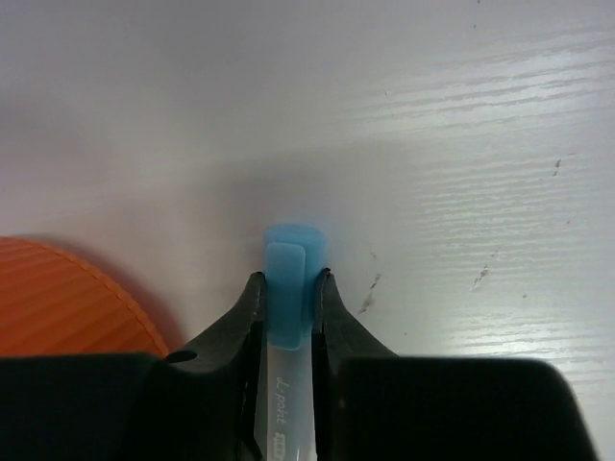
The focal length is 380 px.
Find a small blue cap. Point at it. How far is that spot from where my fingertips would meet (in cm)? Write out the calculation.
Where the fingertips would meet: at (296, 282), depth: about 14.9 cm
Small blue cap: at (295, 249), depth: about 13.7 cm
Forward = object depth - fingertip depth = 13.7 - 14.9 = -1.2 cm
Right of the fingertips: about 0.0 cm
Down from the fingertips: about -1.4 cm
Distance = sqrt(forward^2 + right^2 + down^2) = sqrt((-1.2)^2 + 0.0^2 + (-1.4)^2) = 1.8 cm
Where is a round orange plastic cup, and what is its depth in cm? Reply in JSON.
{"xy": [71, 306], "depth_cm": 12.3}
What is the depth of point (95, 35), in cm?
14.7
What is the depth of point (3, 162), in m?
0.165
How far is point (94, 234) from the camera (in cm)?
16.5
